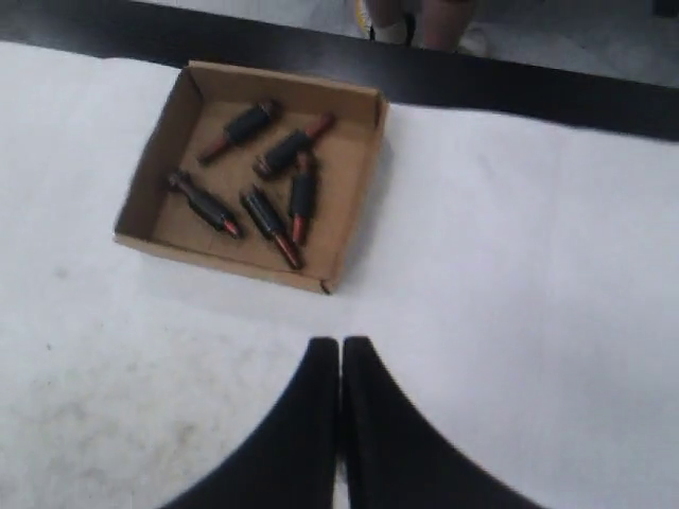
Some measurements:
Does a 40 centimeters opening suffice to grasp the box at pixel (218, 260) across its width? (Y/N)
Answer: Y
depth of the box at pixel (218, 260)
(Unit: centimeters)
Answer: 35 centimeters
